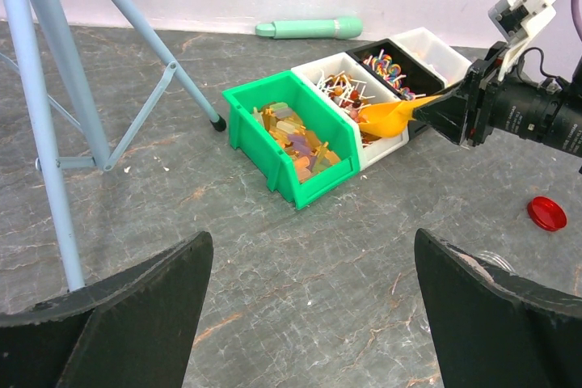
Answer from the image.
In the approach direction, what's the distance between the fingertips and the green bin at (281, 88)? Report lengths in centimetres. -> 37.3 cm or so.
how far is the scoop off the gripper centerline, left or right? Report lengths in centimetres. -> Around 10.5 cm right.
The green bin is on the left or the right of the end effector? -> Left for the green bin.
How far is it, along the gripper's heading, from the fingertips to the scoop? Report lengths in centimetres. -> About 31.7 cm along the axis.
